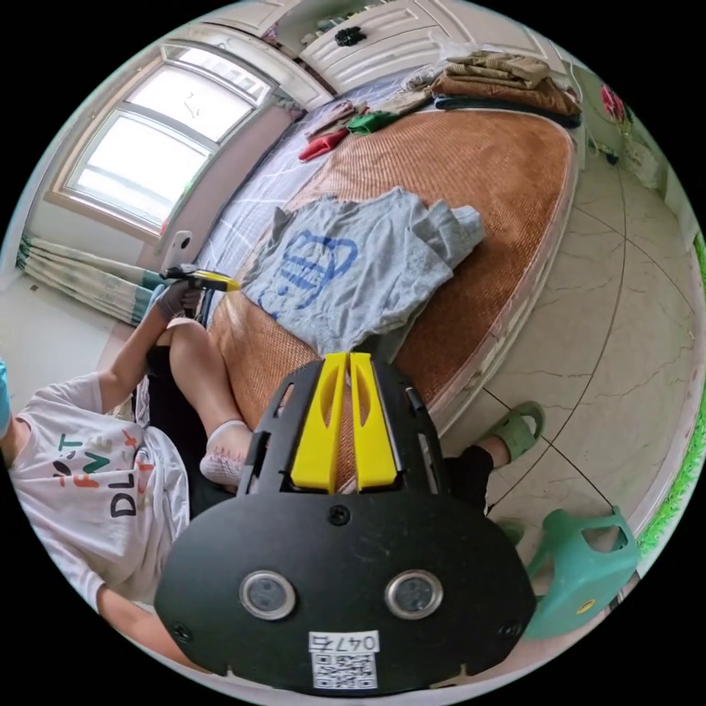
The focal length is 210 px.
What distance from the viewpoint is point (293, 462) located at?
64 mm

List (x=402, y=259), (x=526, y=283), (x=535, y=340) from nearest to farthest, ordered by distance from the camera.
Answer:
(x=526, y=283)
(x=402, y=259)
(x=535, y=340)

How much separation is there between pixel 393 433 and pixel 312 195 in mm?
621

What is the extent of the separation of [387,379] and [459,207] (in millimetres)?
266

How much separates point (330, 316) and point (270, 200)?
0.808 meters

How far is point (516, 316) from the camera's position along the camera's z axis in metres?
0.185

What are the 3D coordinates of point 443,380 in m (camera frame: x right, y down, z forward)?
(0.088, 0.021, 0.194)

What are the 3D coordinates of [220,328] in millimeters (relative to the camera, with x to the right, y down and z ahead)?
(-407, -93, 543)

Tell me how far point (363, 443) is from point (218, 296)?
0.824 meters

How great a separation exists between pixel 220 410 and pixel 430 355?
0.388 m

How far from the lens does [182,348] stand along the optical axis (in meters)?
0.406

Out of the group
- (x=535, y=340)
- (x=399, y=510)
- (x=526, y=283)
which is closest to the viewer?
(x=399, y=510)

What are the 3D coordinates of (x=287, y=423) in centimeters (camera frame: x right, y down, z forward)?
(-2.6, 2.5, 7.5)

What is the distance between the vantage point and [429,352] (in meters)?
0.206

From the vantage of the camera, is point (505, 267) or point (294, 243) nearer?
point (505, 267)

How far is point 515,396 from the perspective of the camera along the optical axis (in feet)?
1.756

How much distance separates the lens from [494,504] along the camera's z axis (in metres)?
0.501

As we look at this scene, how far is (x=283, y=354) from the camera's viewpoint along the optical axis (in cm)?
32.8

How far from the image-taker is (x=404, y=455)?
65 millimetres

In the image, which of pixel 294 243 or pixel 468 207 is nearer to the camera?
pixel 468 207

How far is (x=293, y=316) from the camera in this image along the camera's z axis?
0.336 metres

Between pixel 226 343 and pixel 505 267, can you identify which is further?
pixel 226 343

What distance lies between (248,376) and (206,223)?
83.37 inches
